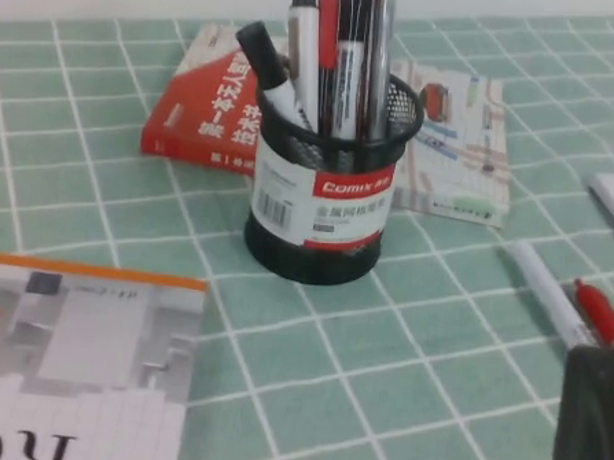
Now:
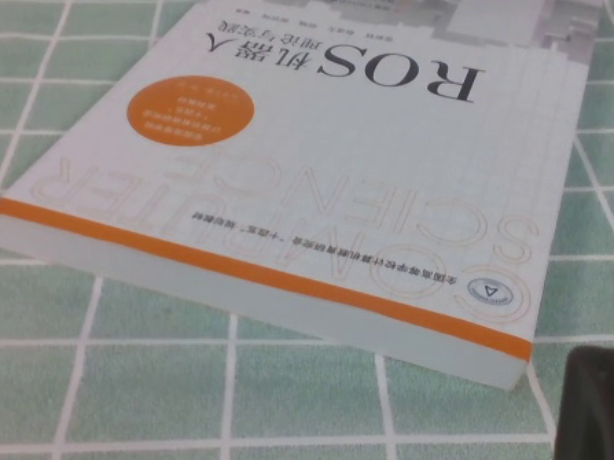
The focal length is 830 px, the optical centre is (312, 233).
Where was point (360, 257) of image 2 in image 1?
out of view
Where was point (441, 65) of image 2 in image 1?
[28, 436]
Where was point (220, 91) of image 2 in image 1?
out of view
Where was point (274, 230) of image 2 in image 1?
out of view
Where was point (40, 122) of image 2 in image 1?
out of view
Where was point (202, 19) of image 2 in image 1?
out of view
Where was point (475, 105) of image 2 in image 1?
out of view
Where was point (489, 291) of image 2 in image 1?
out of view
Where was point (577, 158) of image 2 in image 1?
out of view
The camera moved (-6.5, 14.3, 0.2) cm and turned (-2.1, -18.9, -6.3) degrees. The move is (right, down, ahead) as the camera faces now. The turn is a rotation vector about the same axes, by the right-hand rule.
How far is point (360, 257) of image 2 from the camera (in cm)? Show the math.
Same point in image 1: out of view, so can't triangulate
Estimated depth ≈ 28.5 cm
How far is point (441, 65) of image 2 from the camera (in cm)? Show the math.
Same point in image 1: (28, 436)
Lens distortion: small
With the camera's turn undone = (28, 436) rotated by (2.1, 18.9, 6.3) degrees = (295, 378)
Shift in y = 378 - 65 = 313 px
Pixels from centre = 378 - 233 = 145 px
Depth = (focal length × move down - pixels from centre × move ahead) / shift = (830 × 14.3 - 145 × 0.2) / 313 = (11869 - 29) / 313 = 11840 / 313 = 37.8 cm
